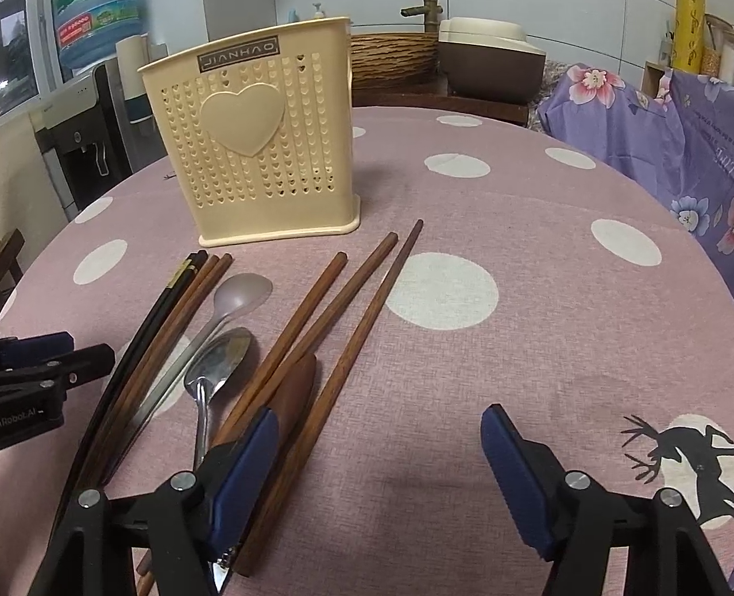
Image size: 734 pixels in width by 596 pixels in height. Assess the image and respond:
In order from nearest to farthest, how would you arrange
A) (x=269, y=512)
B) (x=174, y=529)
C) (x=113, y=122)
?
(x=174, y=529), (x=269, y=512), (x=113, y=122)

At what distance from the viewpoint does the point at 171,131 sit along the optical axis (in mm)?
196

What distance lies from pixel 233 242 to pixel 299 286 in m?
0.084

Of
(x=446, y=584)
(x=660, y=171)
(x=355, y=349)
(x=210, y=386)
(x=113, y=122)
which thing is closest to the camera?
(x=446, y=584)

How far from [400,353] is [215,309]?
11.7 cm

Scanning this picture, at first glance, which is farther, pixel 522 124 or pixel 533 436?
pixel 522 124

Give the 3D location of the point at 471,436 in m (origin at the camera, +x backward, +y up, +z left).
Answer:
(-0.140, -0.060, -0.045)

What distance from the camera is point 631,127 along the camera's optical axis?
0.517 meters

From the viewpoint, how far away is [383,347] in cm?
18.0

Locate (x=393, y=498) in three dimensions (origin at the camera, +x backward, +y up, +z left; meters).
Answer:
(-0.123, -0.078, -0.010)

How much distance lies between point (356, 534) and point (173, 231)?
299mm

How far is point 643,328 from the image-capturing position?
0.172 meters

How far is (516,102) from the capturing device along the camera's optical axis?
0.621 metres

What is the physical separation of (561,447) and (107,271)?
363 mm

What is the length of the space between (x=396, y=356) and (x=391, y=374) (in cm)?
1.1

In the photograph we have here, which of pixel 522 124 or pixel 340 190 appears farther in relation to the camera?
pixel 522 124

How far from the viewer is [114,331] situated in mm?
203

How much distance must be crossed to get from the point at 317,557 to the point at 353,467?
0.041 m

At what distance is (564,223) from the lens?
0.860 ft

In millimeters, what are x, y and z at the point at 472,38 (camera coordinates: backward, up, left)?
(-532, 514, -200)

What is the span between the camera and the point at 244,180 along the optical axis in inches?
9.05

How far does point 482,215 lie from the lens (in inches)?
10.67
